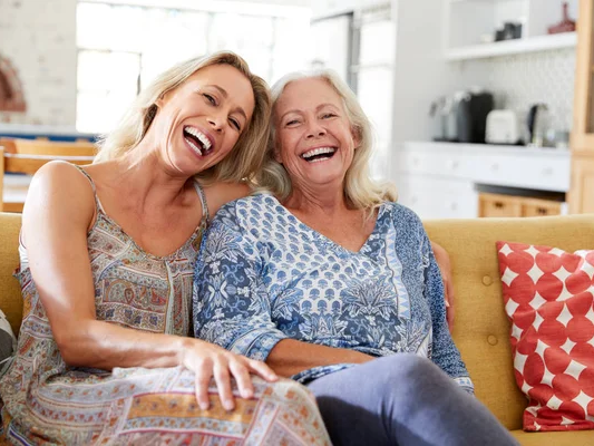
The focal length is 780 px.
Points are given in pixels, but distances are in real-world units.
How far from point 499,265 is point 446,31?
4224mm

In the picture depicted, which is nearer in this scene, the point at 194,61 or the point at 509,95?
the point at 194,61

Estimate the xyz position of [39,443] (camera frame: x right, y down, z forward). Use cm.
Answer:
(-42, 36, 128)

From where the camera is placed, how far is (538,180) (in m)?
4.42

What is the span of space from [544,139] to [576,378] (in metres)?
3.48

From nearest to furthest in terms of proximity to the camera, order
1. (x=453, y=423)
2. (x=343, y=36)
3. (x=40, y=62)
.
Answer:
(x=453, y=423), (x=343, y=36), (x=40, y=62)

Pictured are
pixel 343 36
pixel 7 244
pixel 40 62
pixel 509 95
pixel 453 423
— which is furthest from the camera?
pixel 40 62

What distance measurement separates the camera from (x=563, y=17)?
482cm

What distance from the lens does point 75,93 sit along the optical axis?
9.55 metres

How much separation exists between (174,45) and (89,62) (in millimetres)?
1093

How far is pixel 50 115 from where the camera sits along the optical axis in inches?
373

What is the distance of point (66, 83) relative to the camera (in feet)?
31.1

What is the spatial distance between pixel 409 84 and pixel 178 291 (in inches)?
177

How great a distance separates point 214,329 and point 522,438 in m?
0.71

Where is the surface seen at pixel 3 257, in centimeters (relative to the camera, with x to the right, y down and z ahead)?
(-60, 7, 160)

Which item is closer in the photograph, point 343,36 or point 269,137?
point 269,137

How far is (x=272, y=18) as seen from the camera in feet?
34.0

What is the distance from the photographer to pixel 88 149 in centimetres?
280

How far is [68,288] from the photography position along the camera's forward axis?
1.36 metres

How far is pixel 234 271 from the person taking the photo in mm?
1540

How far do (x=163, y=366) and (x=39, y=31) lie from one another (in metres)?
8.80

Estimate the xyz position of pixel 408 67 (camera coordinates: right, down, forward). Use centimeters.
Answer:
(83, -115, 576)

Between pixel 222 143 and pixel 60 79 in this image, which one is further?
pixel 60 79
